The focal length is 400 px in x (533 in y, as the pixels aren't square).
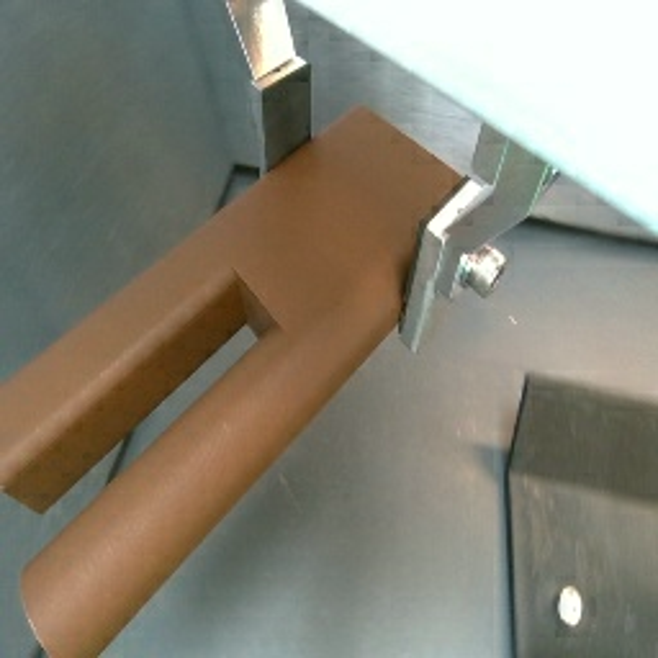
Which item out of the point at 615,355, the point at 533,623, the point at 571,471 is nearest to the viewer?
the point at 533,623

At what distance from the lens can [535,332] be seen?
25.7 cm

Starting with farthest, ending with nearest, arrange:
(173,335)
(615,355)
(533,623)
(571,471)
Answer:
(615,355)
(571,471)
(533,623)
(173,335)

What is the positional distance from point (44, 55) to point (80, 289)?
0.102 meters

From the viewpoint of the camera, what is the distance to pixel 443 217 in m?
0.120

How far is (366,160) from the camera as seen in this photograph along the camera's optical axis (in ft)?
0.556

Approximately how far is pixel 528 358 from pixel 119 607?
0.235m

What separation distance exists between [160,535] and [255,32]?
0.134 meters

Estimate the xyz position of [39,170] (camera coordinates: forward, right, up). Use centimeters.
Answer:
(20.9, -14.8, 6.3)

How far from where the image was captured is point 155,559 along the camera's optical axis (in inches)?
4.34

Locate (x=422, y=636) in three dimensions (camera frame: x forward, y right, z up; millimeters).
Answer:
(185, 47, -106)

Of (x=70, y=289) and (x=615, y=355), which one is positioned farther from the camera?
(x=615, y=355)

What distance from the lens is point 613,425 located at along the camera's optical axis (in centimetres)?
19.8

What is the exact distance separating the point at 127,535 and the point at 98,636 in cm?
2.0

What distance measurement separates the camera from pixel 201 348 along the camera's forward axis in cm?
15.3

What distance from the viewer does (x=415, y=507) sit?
8.27 inches

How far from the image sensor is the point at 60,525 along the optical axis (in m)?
0.191

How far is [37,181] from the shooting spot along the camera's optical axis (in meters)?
0.208

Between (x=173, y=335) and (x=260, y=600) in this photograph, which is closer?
(x=173, y=335)

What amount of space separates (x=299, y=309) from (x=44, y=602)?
0.299ft

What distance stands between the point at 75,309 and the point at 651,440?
0.973ft

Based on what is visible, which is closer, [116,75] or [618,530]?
[618,530]

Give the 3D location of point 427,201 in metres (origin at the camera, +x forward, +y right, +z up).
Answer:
(0.156, 0.041, 0.038)
